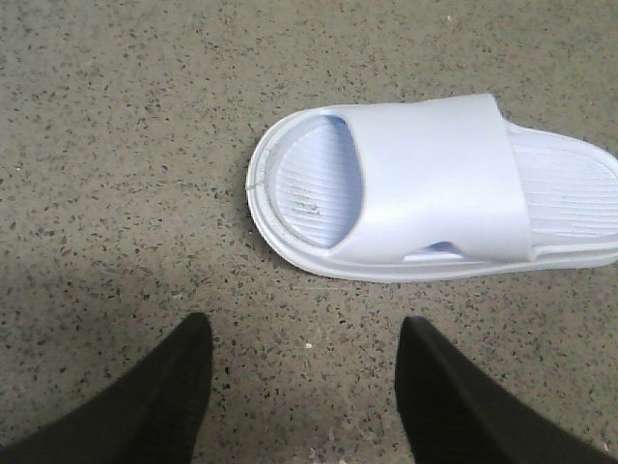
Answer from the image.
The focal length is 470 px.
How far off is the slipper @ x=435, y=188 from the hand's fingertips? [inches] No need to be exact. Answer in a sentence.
The distance separating the slipper @ x=435, y=188 from the fingertips is 5in.
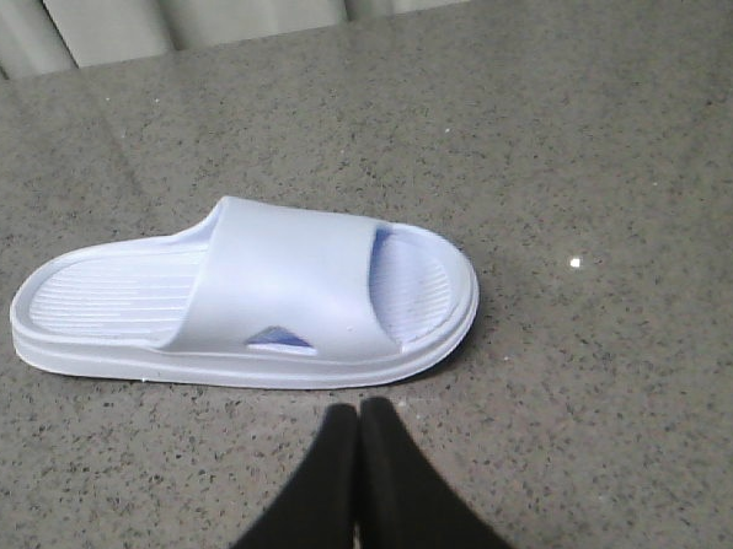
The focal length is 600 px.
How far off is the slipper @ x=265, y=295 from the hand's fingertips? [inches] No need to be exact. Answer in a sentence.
The distance separating the slipper @ x=265, y=295 from the fingertips is 6in.
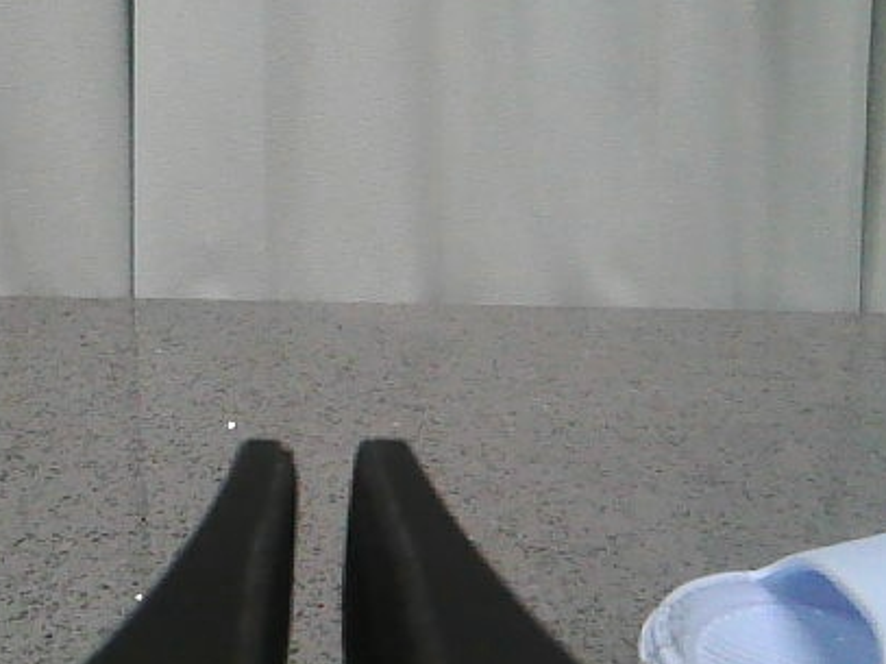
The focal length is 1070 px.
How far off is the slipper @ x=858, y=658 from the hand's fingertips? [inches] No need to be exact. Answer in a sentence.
The distance separating the slipper @ x=858, y=658 from the fingertips is 8in.
